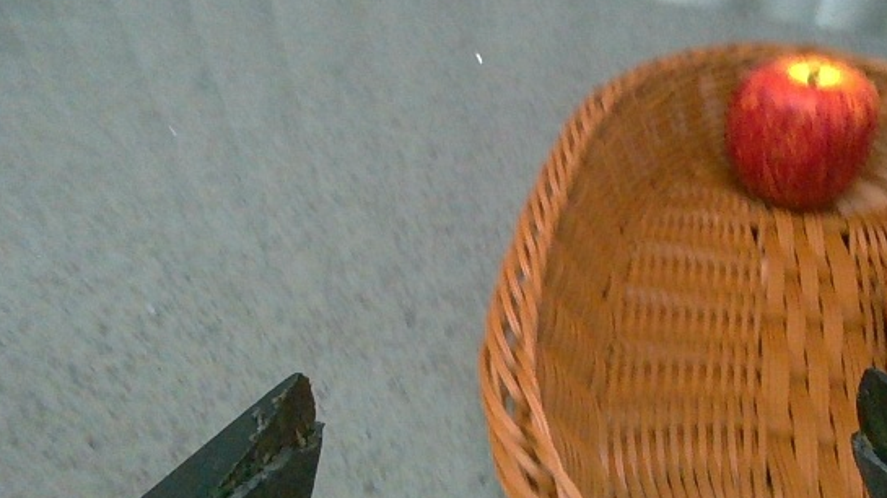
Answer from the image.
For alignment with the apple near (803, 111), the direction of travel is right.
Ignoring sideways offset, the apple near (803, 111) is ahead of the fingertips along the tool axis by 21 cm.
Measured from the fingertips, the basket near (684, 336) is 18 cm away.
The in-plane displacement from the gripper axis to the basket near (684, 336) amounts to 6 cm to the right and 10 cm down.
